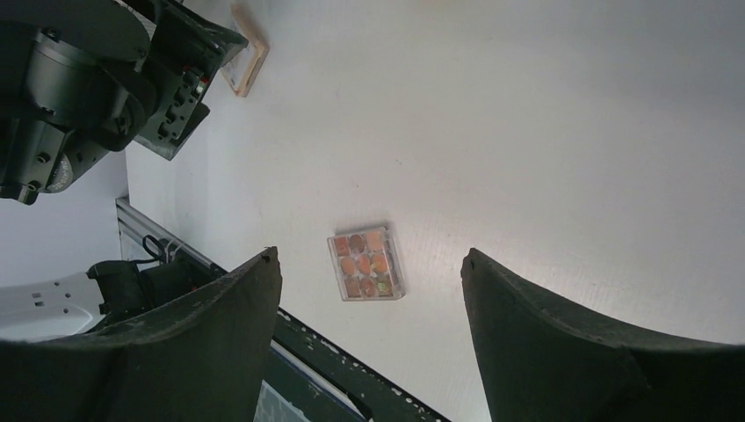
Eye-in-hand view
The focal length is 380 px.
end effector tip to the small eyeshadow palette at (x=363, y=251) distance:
204 mm
